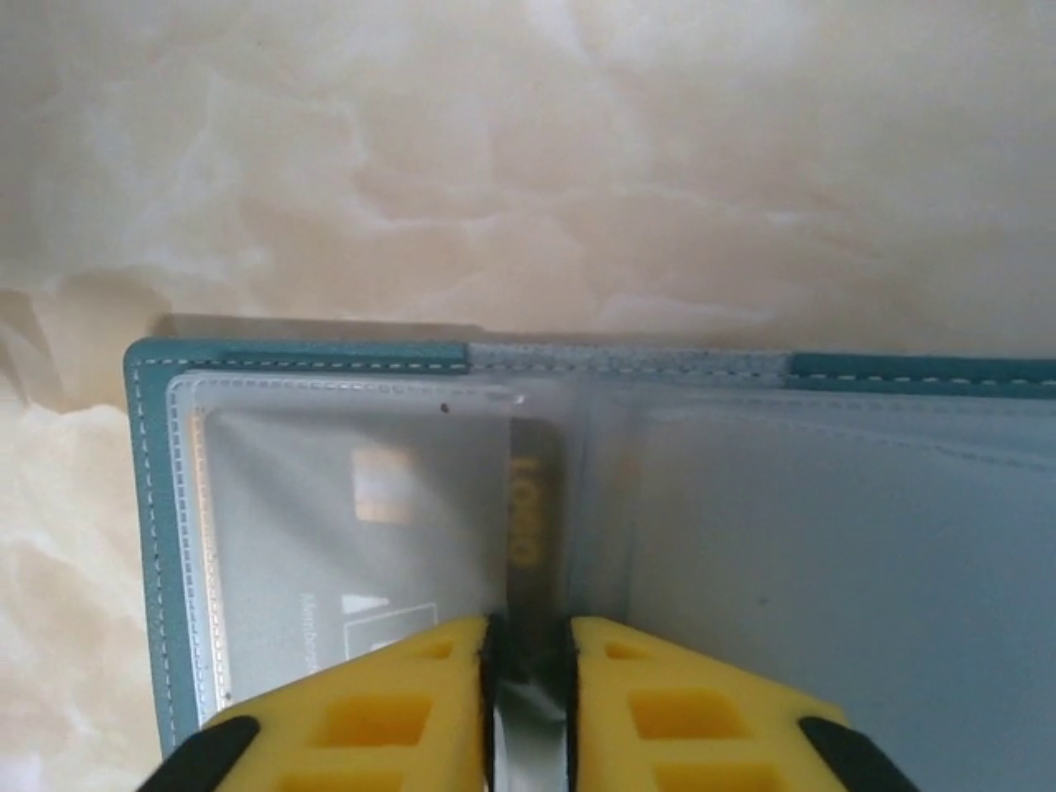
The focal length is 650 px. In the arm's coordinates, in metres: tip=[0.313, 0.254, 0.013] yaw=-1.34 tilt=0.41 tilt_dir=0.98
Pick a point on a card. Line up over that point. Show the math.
Card: at (332, 545)
Going straight down, the gripper lands at: (532, 647)
Gap right in the image ≈ -0.031 m
Gap up in the image ≈ 0.013 m
Image right, in the arm's axes = (cos(yaw), sin(yaw)) = (cos(-1.34), sin(-1.34)) = (0.229, -0.973)
Image up, in the arm's axes = (-sin(yaw), cos(yaw)) = (0.973, 0.229)
Move = gap right × image right + gap up × image up = -0.031 × (0.229, -0.973) + 0.013 × (0.973, 0.229) = (0.006, 0.033) m
Goal = tip + move = (0.313, 0.254) + (0.006, 0.033) = (0.319, 0.287) m
Length of the move = √(0.006² + 0.033²) = 0.034 m
Lined up already (within 0.02 m)? 0.034 ≥ 0.02, so no
